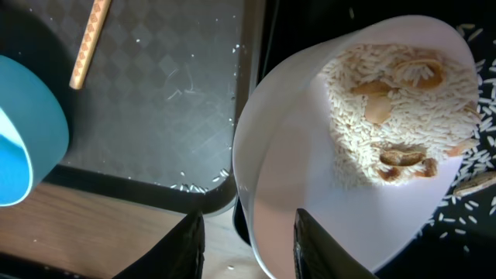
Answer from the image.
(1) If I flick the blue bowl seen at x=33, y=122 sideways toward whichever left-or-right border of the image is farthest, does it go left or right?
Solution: right
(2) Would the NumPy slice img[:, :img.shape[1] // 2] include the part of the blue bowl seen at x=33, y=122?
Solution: yes
